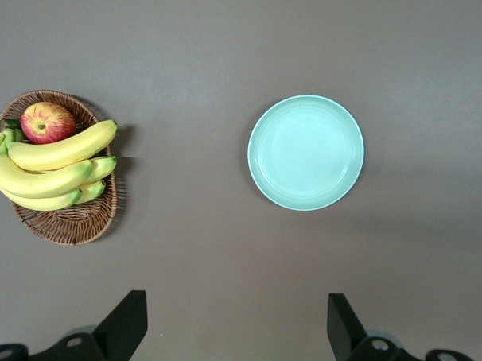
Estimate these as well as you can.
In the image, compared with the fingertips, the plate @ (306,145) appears higher.
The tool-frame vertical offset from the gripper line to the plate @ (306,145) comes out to 4.5 in up.
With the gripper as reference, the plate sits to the right.
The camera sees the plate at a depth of 21.5 in.
